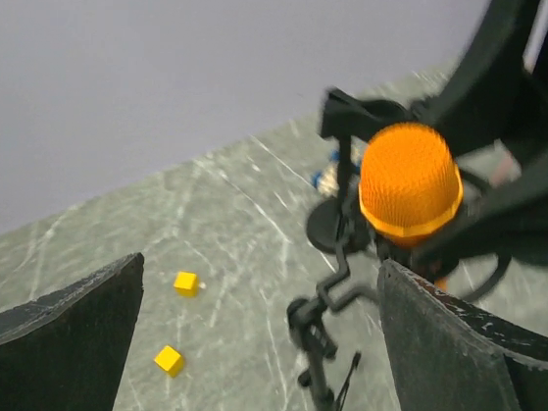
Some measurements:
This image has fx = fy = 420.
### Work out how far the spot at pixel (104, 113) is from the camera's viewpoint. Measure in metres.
Approx. 0.682 metres

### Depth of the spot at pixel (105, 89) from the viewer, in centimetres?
Approx. 65.8 centimetres

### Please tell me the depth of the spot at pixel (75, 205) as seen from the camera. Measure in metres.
Approx. 0.751 metres

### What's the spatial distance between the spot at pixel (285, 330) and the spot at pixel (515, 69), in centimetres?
Approx. 44.4 centimetres

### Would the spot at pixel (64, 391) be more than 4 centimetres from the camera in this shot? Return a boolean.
True

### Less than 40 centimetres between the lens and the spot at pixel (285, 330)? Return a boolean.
False

